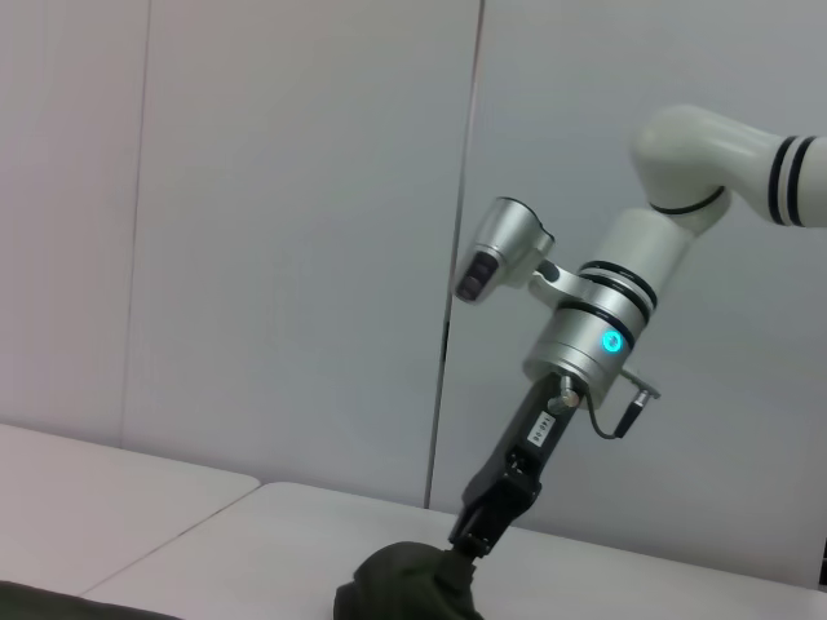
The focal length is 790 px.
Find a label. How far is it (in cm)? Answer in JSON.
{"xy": [544, 423], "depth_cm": 52.2}
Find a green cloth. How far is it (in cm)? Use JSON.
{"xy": [420, 575], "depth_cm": 50.9}
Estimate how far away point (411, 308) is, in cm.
85.2
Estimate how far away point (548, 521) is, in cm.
83.2
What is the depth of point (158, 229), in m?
0.92
